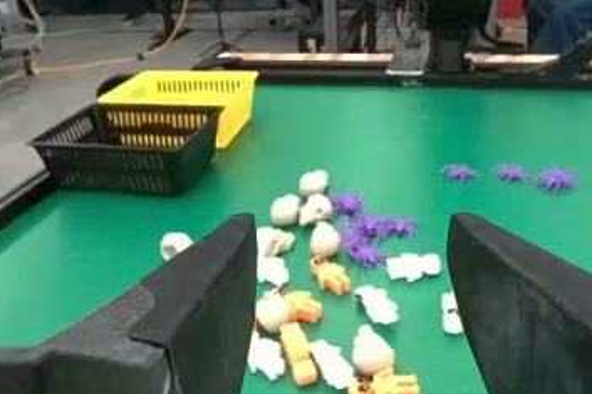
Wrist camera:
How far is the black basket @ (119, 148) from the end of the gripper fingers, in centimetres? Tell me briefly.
roughly 38.9 cm
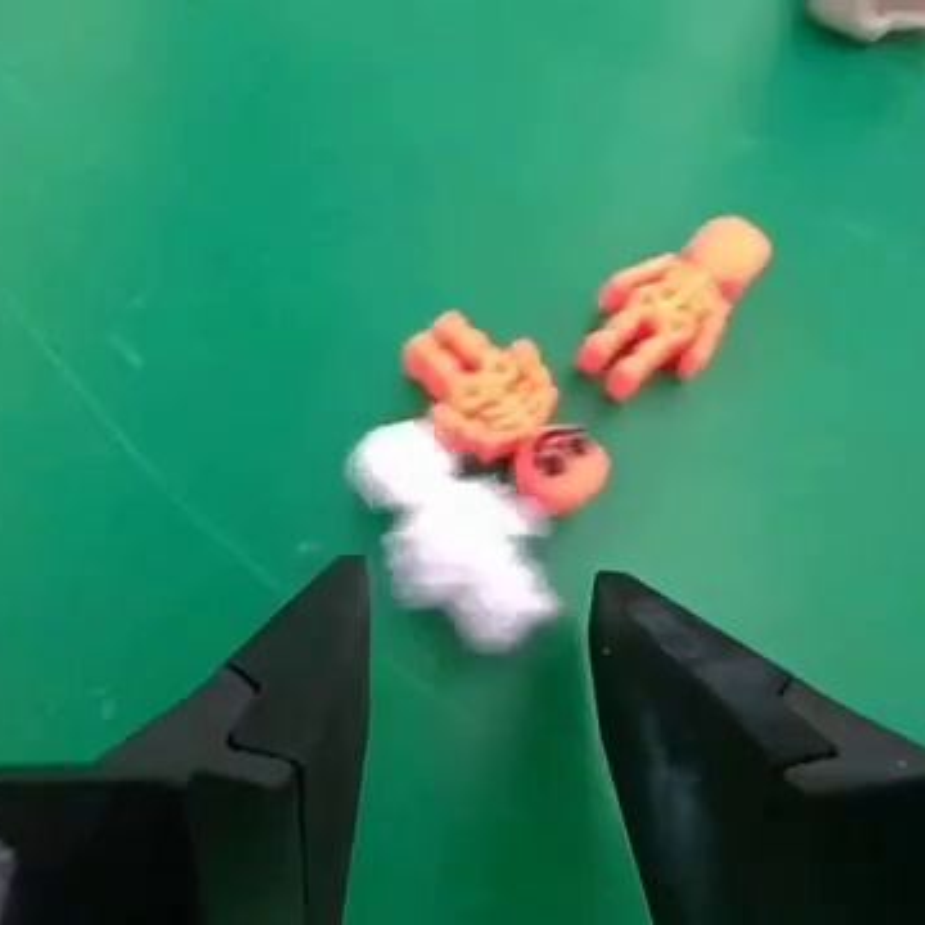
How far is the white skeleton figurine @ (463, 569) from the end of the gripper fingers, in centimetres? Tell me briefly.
roughly 0.9 cm
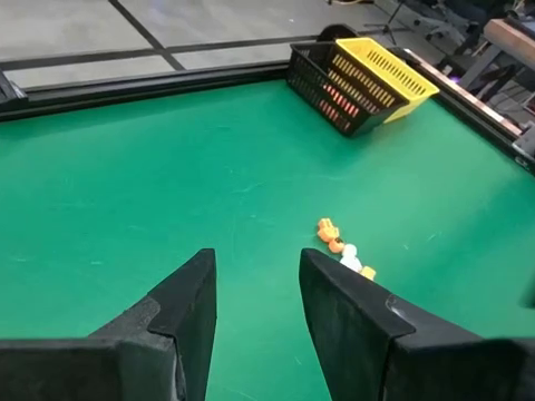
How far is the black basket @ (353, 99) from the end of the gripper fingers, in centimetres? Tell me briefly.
roughly 40.3 cm
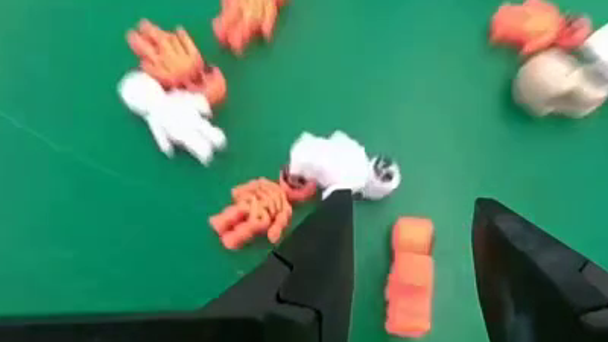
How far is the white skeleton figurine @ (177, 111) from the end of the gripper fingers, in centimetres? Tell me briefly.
roughly 8.6 cm
